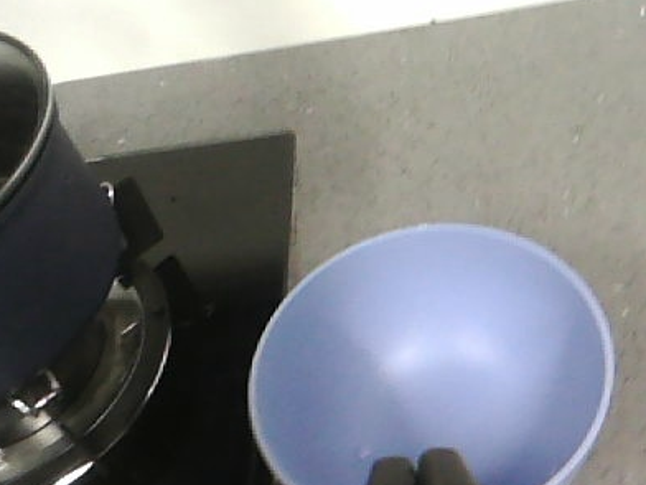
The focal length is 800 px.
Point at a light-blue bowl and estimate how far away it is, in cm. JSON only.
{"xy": [458, 337], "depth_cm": 40.4}
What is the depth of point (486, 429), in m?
0.379
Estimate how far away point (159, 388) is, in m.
0.420
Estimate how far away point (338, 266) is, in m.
0.370
